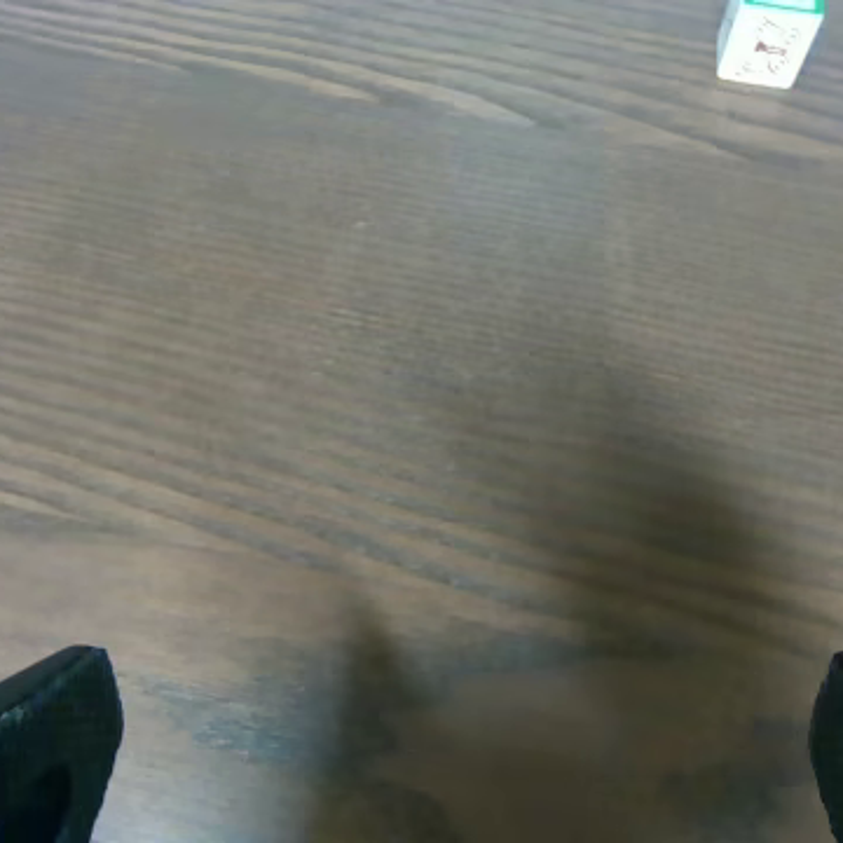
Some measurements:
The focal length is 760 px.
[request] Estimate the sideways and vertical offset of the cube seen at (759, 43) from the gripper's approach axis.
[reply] right: 0.113 metres; up: 0.075 metres
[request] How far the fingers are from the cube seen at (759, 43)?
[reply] 0.282 metres
